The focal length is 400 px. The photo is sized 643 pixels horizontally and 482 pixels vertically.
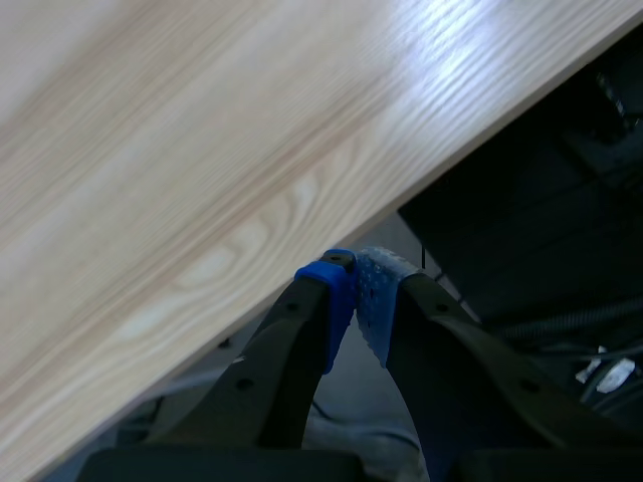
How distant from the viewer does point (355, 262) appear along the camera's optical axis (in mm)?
118

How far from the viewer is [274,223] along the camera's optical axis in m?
0.188

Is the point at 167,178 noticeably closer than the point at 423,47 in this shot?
No

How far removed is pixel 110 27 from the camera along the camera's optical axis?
0.238 metres

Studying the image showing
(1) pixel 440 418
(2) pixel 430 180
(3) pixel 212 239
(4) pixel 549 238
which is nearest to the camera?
(1) pixel 440 418

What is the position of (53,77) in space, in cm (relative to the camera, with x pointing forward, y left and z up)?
(24.7, 17.2, 10.9)

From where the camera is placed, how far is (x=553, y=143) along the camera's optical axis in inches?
14.04

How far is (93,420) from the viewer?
20.5 cm

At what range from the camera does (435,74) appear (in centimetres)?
17.5

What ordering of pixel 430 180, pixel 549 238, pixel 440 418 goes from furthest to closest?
pixel 549 238, pixel 430 180, pixel 440 418

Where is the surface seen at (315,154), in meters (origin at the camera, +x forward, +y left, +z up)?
(0.187, 0.004, 0.045)

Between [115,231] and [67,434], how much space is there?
0.111 meters

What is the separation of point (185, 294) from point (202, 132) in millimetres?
86

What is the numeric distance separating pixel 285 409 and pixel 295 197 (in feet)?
0.417

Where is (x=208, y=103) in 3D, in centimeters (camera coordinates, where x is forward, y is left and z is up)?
(20.9, 6.2, 7.8)

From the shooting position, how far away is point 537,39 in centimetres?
16.4

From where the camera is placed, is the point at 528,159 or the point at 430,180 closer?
the point at 430,180

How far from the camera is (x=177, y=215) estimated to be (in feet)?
0.676

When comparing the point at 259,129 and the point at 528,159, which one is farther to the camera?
the point at 528,159

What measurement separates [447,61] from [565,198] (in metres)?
0.240

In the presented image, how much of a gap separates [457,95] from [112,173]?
188 millimetres

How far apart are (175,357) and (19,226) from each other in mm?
139

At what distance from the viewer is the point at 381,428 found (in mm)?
835
